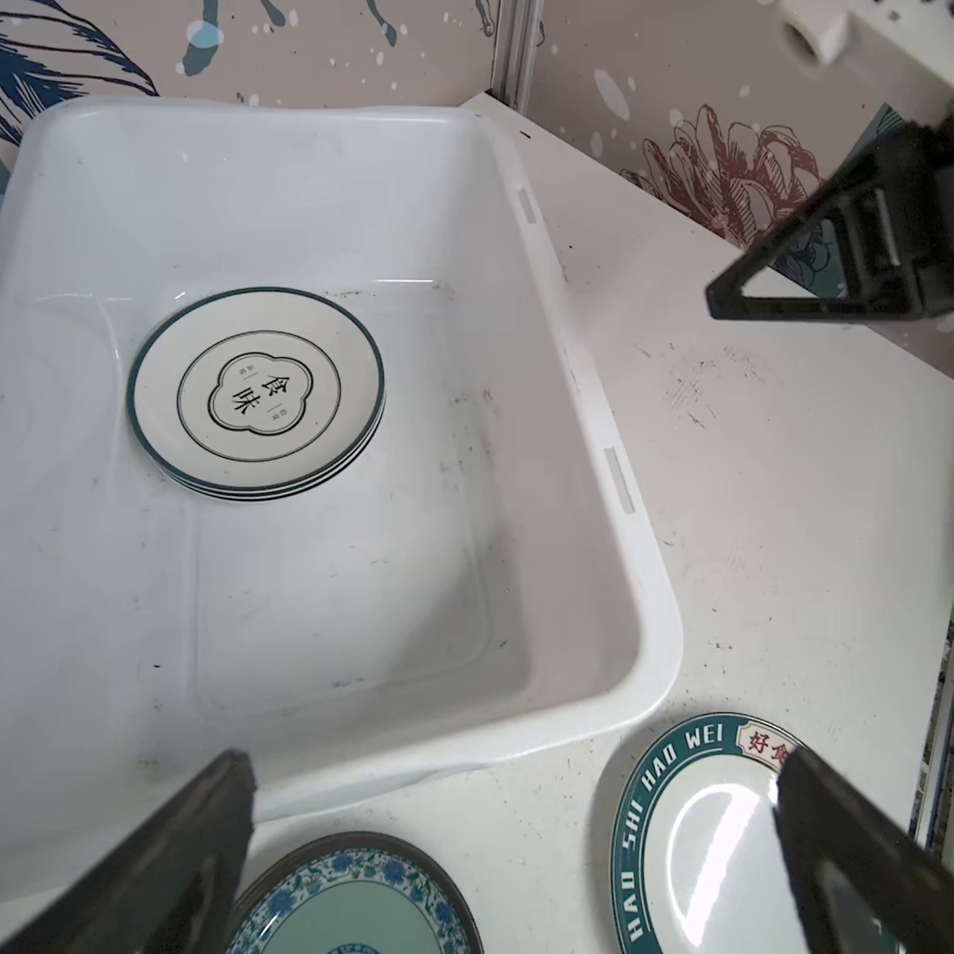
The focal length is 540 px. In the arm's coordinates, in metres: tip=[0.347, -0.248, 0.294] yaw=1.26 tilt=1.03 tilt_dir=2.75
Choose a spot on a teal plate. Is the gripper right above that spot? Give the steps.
Teal plate: pixel (354, 896)
Where the gripper would land: (444, 813)
Error right in the picture ≈ -0.048 m
Error up in the picture ≈ -0.037 m
Picture right, in the arm's axes = (cos(yaw), sin(yaw)) = (cos(1.26), sin(1.26)) = (0.306, 0.952)
Picture up, in the arm's axes = (-sin(yaw), cos(yaw)) = (-0.952, 0.306)
Move = error right * picture right + error up * picture up = -0.048 * (0.306, 0.952) + (-0.037) * (-0.952, 0.306) = (0.021, -0.057) m
New position = tip + move = (0.347, -0.248) + (0.021, -0.057) = (0.368, -0.305) m
Length of the move = sqrt(0.021^2 + (-0.057)^2) = 0.061 m
Lined up (within 0.02 m)? 0.061 >= 0.02, so no
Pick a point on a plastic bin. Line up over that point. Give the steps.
Plastic bin: pixel (408, 624)
Where the gripper would land: (444, 813)
Error right in the picture ≈ -0.032 m
Error up in the picture ≈ 0.105 m
Picture right, in the arm's axes = (cos(yaw), sin(yaw)) = (cos(1.26), sin(1.26)) = (0.306, 0.952)
Picture up, in the arm's axes = (-sin(yaw), cos(yaw)) = (-0.952, 0.306)
Move = error right * picture right + error up * picture up = -0.032 * (0.306, 0.952) + 0.105 * (-0.952, 0.306) = (-0.110, 0.002) m
New position = tip + move = (0.347, -0.248) + (-0.110, 0.002) = (0.237, -0.246) m
Length of the move = sqrt((-0.110)^2 + 0.002^2) = 0.110 m
Lined up before the move (within 0.02 m)? 0.110 >= 0.02, so no
